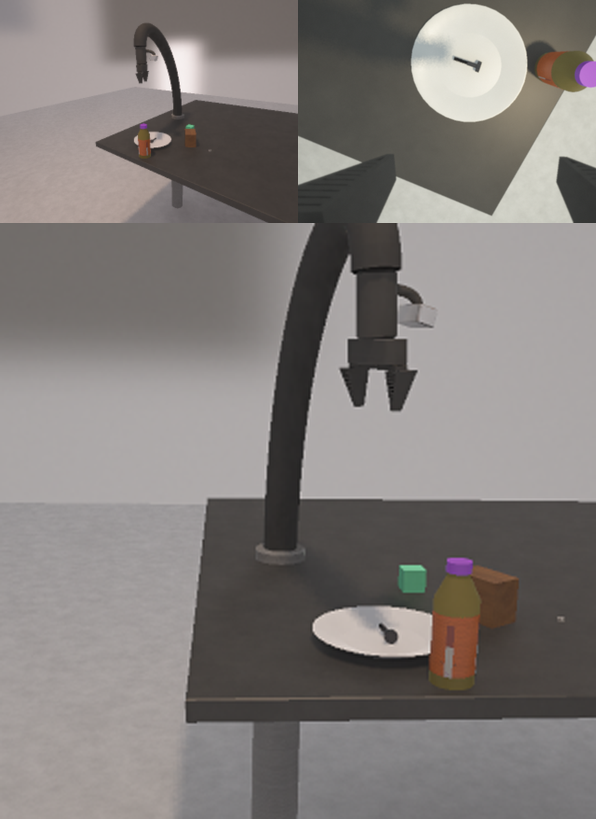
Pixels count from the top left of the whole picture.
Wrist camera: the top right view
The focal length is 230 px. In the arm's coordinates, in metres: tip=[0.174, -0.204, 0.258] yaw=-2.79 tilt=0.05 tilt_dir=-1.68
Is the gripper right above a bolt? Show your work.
Bolt: at (469, 63)
Going straight down, the gripper lands at: (473, 85)
Offset right in the image ≈ -0.007 m
Offset up in the image ≈ 0.039 m
Image right, in the arm's axes = (cos(yaw), sin(yaw)) = (cos(-2.79), sin(-2.79)) = (-0.939, -0.344)
Image up, in the arm's axes = (-sin(yaw), cos(yaw)) = (0.344, -0.939)
Move = offset right × image right + offset up × image up = -0.007 × (-0.939, -0.344) + 0.039 × (0.344, -0.939) = (0.020, -0.034) m
New position = tip + move = (0.174, -0.204) + (0.020, -0.034) = (0.194, -0.238) m
Distance to move = √(0.020² + (-0.034)²) = 0.039 m
Lined up (within 0.02 m)? 0.039 ≥ 0.02, so no
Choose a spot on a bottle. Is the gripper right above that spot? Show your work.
Bottle: at (569, 71)
Going straight down, the gripper lands at: (473, 85)
Offset right in the image ≈ 0.118 m
Offset up in the image ≈ 0.034 m
Image right, in the arm's axes = (cos(yaw), sin(yaw)) = (cos(-2.79), sin(-2.79)) = (-0.939, -0.344)
Image up, in the arm's axes = (-sin(yaw), cos(yaw)) = (0.344, -0.939)
Move = offset right × image right + offset up × image up = 0.118 × (-0.939, -0.344) + 0.034 × (0.344, -0.939) = (-0.099, -0.073) m
New position = tip + move = (0.174, -0.204) + (-0.099, -0.073) = (0.075, -0.277) m
Distance to move = √((-0.099)² + (-0.073)²) = 0.123 m
Lined up (within 0.02 m)? 0.123 ≥ 0.02, so no
